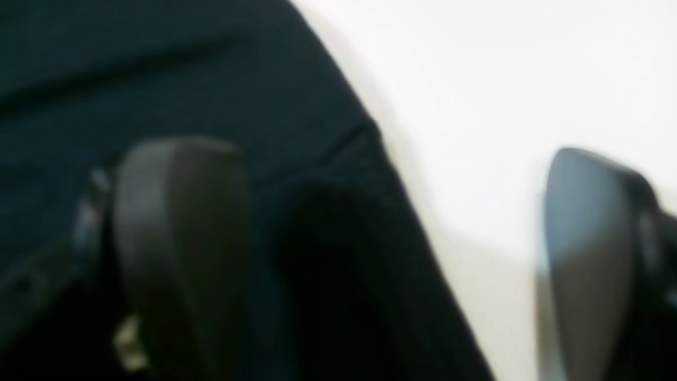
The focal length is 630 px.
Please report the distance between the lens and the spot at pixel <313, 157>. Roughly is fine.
The spot at pixel <313, 157> is at a depth of 4 in.
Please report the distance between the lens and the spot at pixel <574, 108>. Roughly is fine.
The spot at pixel <574, 108> is at a depth of 5 in.
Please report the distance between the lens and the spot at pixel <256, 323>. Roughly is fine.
The spot at pixel <256, 323> is at a depth of 4 in.
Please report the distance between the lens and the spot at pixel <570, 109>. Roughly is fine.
The spot at pixel <570, 109> is at a depth of 5 in.
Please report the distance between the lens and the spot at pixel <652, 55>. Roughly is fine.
The spot at pixel <652, 55> is at a depth of 4 in.
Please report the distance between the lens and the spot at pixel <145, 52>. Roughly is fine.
The spot at pixel <145, 52> is at a depth of 5 in.
